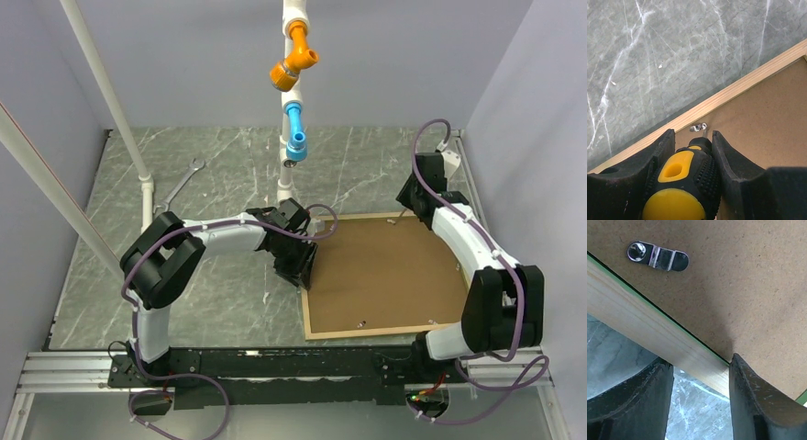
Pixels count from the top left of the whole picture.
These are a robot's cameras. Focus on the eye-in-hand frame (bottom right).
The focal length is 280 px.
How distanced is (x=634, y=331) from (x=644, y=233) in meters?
0.041

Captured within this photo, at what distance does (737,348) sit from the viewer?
0.534 ft

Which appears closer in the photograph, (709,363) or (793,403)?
(793,403)

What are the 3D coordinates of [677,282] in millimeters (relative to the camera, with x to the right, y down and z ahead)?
(-8, -21, 121)

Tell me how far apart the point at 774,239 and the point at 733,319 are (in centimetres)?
4.5

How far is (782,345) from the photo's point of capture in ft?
0.594

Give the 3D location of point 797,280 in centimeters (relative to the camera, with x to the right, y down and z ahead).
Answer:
(5.6, -2.7, 15.3)

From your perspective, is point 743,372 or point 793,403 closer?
point 793,403

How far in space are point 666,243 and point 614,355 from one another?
6.0cm

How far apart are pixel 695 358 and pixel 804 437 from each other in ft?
0.364

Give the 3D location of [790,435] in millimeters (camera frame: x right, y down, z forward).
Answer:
(15, 16, 43)

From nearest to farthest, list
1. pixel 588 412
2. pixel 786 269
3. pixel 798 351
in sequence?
pixel 588 412, pixel 786 269, pixel 798 351

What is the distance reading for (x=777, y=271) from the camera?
142mm

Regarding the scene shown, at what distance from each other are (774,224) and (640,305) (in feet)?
0.229

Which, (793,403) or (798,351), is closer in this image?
(793,403)

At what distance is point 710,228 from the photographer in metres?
0.113

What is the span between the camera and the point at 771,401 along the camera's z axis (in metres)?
0.082

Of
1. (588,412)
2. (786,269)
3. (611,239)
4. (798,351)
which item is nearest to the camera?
(588,412)

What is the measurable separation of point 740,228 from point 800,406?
77mm

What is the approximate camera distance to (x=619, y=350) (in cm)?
13.6

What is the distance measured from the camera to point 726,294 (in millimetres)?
136

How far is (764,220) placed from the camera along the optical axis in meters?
0.121

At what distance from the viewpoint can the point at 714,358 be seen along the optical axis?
0.155 m
